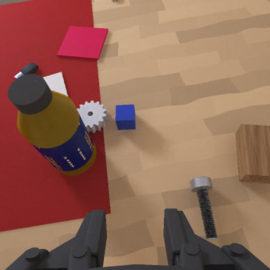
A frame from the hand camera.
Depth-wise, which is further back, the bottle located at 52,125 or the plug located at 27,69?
The plug is deeper.
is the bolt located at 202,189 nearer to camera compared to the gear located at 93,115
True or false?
true
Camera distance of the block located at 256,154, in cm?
About 26.0 cm from the camera.
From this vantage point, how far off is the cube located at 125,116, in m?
It's about 0.297 m away.
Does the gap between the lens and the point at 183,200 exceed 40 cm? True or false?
false
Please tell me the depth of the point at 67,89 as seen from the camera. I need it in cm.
That's 35.2 cm.
